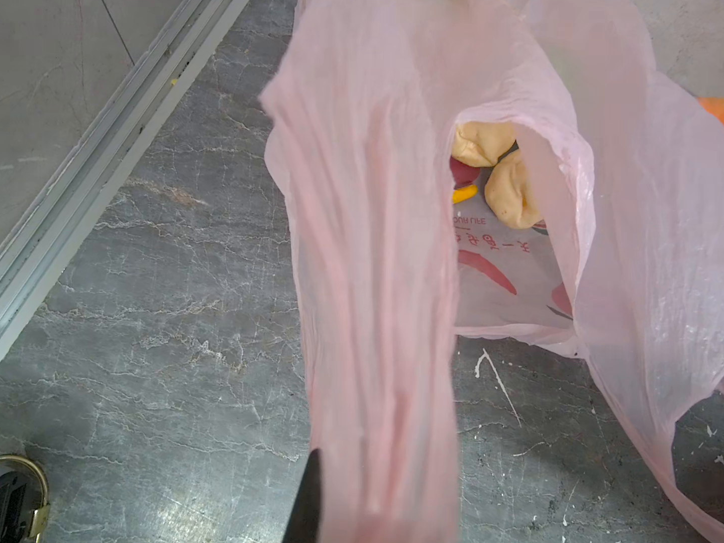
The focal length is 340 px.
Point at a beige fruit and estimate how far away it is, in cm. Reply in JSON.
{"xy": [510, 201], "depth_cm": 30.4}
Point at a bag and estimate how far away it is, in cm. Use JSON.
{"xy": [671, 283], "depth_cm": 17.9}
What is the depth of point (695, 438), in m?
0.325
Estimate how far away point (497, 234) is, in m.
0.334
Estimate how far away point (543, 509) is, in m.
0.290
